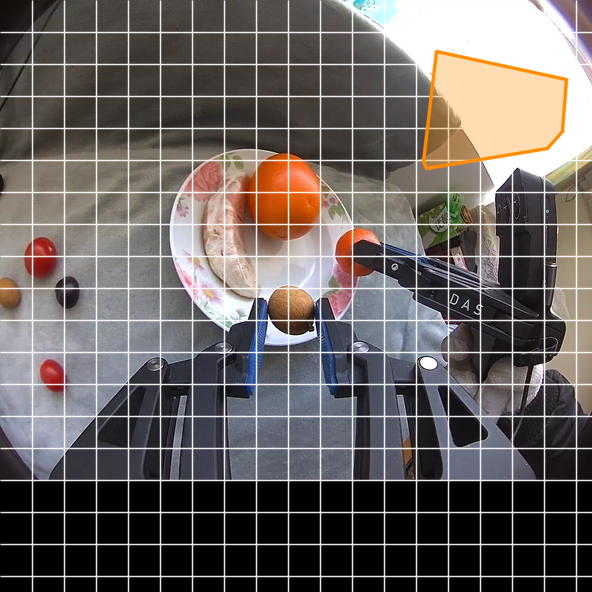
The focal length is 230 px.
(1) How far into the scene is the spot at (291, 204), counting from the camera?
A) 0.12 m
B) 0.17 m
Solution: B) 0.17 m
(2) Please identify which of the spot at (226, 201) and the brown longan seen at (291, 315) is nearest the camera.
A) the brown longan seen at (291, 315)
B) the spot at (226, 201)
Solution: A) the brown longan seen at (291, 315)
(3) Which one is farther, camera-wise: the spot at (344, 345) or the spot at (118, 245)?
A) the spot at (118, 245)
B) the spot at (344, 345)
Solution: A) the spot at (118, 245)
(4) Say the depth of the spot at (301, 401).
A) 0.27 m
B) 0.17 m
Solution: B) 0.17 m
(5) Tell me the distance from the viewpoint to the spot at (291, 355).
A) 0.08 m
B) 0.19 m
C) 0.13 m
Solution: B) 0.19 m
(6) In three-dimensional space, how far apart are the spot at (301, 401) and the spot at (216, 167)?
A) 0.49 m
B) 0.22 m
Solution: B) 0.22 m
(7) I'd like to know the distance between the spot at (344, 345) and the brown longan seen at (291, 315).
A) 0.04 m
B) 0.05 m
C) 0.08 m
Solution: A) 0.04 m
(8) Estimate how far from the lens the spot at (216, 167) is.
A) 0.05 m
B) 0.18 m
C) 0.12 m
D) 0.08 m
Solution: B) 0.18 m
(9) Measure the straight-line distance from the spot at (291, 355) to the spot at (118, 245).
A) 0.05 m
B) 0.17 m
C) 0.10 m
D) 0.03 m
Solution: B) 0.17 m
